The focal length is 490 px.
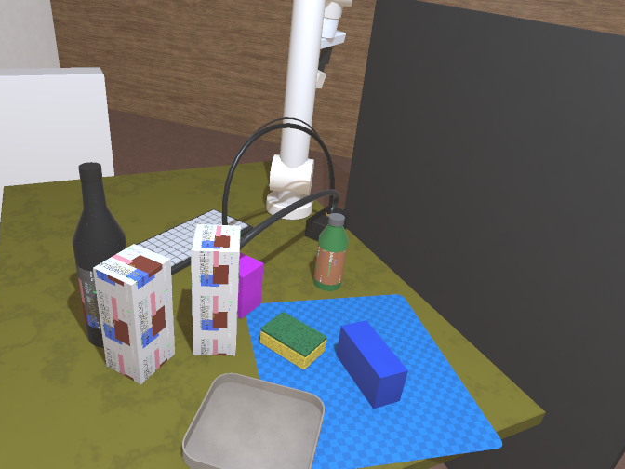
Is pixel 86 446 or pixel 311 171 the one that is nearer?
pixel 86 446

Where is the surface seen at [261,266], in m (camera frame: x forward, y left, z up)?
(0.873, 0.091, -0.057)

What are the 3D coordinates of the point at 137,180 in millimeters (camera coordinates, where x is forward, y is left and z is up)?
(1339, 489, 152)

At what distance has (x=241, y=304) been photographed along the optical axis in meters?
0.86

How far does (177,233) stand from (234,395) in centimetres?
47.3

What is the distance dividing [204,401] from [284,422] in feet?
0.38

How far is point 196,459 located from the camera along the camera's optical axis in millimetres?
624

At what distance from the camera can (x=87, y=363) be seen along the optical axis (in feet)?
2.44

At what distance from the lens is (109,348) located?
2.358 feet

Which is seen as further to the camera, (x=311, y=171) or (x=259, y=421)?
(x=311, y=171)

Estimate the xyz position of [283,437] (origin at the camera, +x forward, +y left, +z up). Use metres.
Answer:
(0.669, 0.040, -0.277)

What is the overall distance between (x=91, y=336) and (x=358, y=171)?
1.12 meters

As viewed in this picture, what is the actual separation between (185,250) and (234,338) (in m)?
0.31

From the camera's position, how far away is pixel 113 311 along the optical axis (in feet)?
2.21

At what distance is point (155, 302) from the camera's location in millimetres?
692

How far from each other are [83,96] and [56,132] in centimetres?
17.3

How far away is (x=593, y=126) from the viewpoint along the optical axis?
0.96m

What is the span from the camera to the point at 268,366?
2.578 ft

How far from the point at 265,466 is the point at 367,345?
235 mm

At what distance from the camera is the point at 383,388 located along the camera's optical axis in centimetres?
72.2
